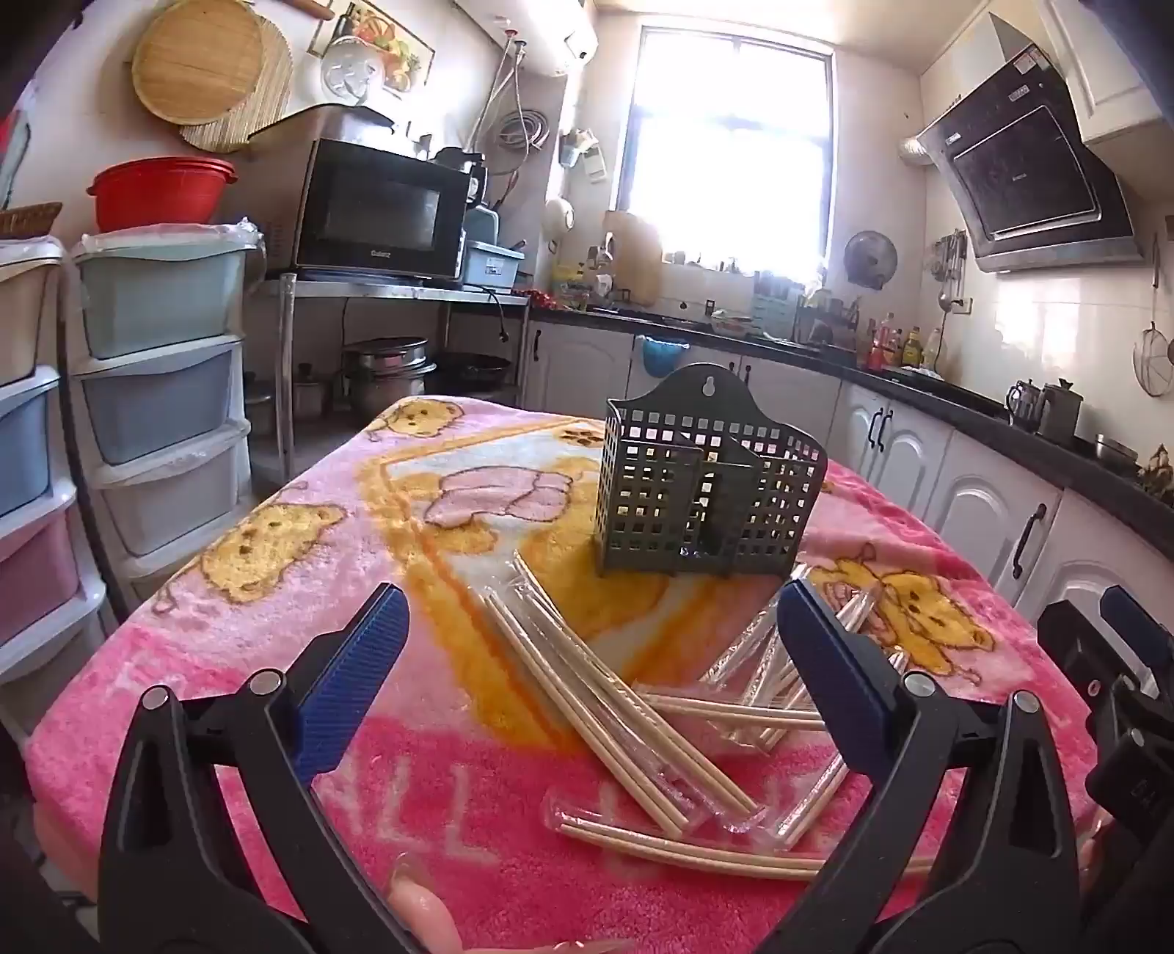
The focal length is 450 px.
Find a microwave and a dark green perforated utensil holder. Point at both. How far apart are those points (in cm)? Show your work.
Microwave: at (378, 209), depth ≈ 72.2 cm
Dark green perforated utensil holder: at (708, 488), depth ≈ 34.1 cm
Offset across the image ≈ 73.2 cm
Depth offset = 72.2 − 34.1 = 38.1 cm
Straight-line distance = √(offset across the image² + depth offset²) = √(73.2² + 38.1²) = 82.5 cm
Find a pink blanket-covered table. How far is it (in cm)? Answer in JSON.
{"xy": [293, 587], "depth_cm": 26.0}
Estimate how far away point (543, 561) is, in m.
0.350
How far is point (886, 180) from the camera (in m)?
1.606
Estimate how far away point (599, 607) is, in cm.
30.4
